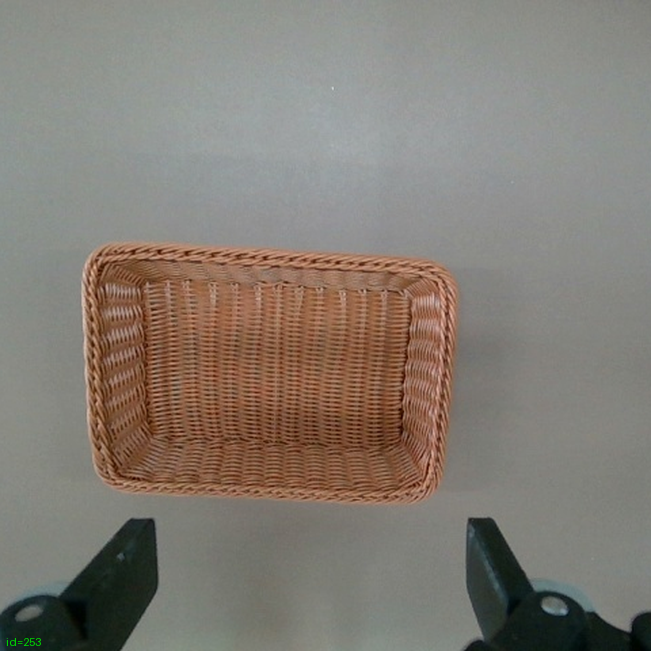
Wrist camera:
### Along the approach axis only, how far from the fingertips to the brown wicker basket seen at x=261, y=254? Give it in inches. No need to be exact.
12

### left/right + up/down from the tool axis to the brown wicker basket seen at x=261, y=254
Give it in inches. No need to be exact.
3 to the left, 4 up

